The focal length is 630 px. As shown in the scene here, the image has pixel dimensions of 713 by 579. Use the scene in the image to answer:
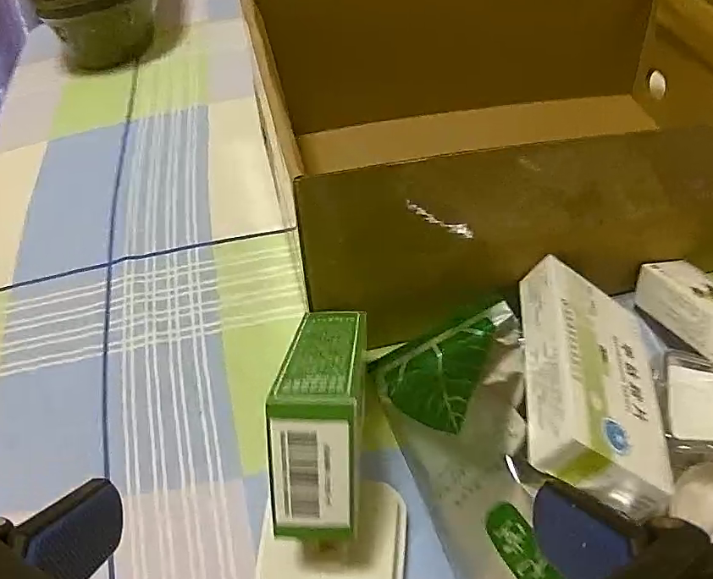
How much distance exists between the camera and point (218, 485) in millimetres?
275

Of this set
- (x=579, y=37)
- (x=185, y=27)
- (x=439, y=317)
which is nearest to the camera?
(x=439, y=317)

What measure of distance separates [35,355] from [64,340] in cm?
1.9

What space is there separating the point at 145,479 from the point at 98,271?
0.479ft

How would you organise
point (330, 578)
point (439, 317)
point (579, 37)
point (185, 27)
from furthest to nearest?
point (185, 27), point (579, 37), point (439, 317), point (330, 578)

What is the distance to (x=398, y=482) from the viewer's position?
27.8cm

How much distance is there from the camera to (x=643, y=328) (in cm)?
33.1

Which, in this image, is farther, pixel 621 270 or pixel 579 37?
pixel 579 37

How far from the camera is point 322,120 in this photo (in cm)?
43.8

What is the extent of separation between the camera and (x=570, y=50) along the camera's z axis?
16.72 inches

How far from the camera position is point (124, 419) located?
296mm

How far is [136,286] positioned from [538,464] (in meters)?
0.244

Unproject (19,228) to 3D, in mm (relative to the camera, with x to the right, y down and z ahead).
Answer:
(-230, -46, 390)

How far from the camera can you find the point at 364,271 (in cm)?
28.3

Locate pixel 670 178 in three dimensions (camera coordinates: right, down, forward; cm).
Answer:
(15.4, -5.8, 28.3)

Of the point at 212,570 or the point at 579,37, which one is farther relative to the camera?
the point at 579,37

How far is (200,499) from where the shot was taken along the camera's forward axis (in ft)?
0.884

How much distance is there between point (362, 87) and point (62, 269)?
0.232 meters

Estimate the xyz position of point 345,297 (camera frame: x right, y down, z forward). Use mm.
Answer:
(-5, 4, 292)

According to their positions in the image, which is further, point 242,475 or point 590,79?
point 590,79

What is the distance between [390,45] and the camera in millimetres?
404

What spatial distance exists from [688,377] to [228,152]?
12.93 inches

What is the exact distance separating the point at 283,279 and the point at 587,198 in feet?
0.562
